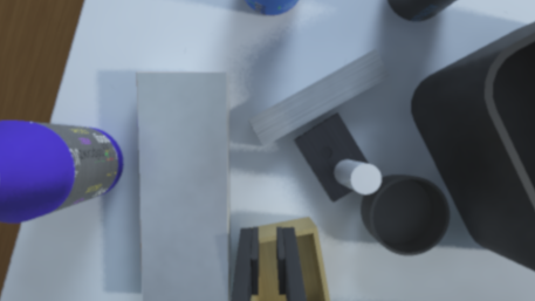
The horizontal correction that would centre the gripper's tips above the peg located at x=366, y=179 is 7.3 centimetres.
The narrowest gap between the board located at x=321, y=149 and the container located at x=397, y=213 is 0.6 centimetres.
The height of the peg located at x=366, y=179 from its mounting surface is 5.8 centimetres.
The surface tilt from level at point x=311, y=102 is 0°.
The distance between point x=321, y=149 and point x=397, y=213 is 8.7 centimetres.
